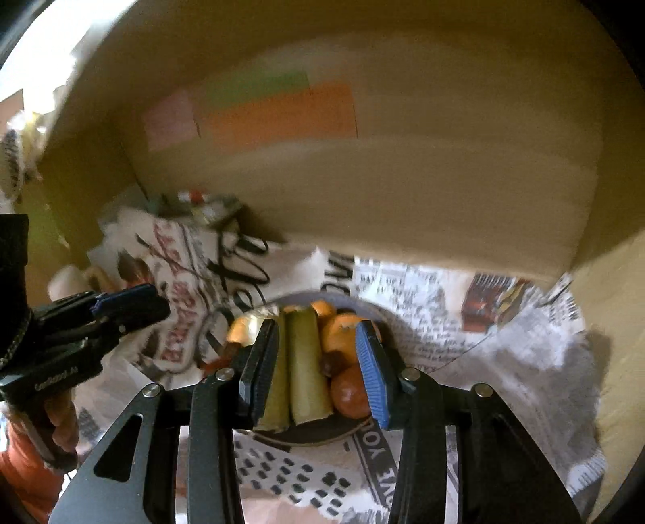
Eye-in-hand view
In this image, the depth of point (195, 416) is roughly 5 centimetres.
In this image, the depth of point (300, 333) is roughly 22 centimetres.
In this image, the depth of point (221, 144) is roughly 31 centimetres.
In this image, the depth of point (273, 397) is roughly 18 centimetres.
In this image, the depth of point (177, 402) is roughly 6 centimetres.
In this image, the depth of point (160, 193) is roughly 42 centimetres.
